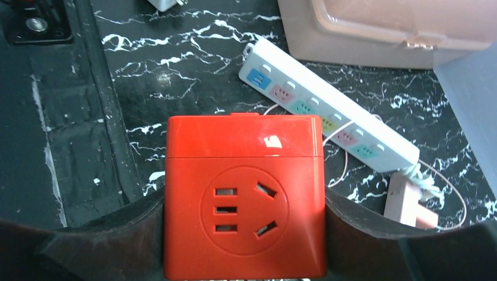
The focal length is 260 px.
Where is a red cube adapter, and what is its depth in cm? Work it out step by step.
Position in the image: (244, 209)
Edges: (165, 196), (324, 196)
Apparent size = 324 - 165 = 159 px
Physical size: about 5.6 cm
Depth = focal length * physical size / apparent size = 260 * 5.6 / 159 = 9.2 cm
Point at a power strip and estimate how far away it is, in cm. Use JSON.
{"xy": [276, 75], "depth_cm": 36.1}
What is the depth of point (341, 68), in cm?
50.4
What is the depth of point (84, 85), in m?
0.33
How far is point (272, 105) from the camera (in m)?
0.42
